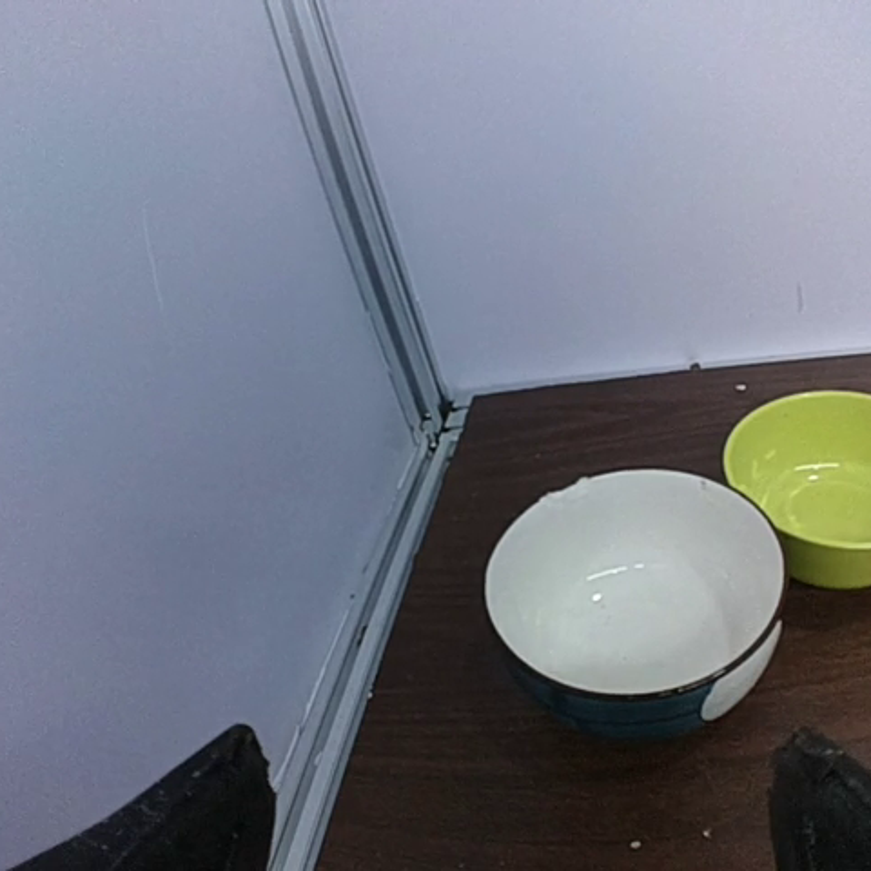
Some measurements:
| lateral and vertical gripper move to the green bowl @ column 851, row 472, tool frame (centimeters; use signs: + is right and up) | [17.5, -4.1] |
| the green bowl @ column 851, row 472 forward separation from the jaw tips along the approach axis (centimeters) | 19.8 |
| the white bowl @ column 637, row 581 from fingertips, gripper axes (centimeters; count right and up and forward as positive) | [5.1, -7.0, 14.9] |
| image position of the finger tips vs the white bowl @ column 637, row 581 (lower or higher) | lower |
